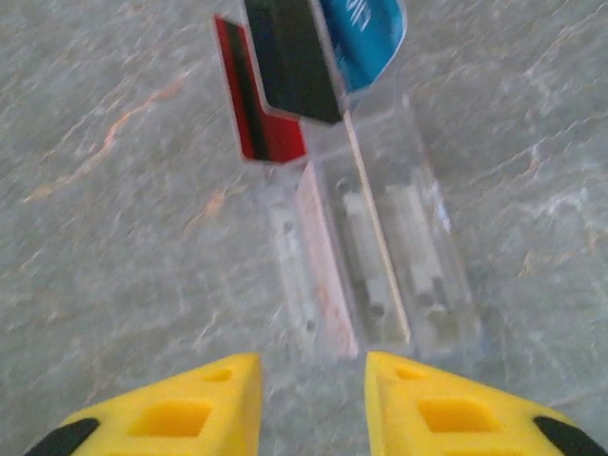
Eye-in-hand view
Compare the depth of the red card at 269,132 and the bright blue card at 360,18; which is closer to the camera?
the bright blue card
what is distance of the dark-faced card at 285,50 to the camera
about 19.6 centimeters
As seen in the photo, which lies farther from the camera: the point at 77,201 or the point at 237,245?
the point at 77,201
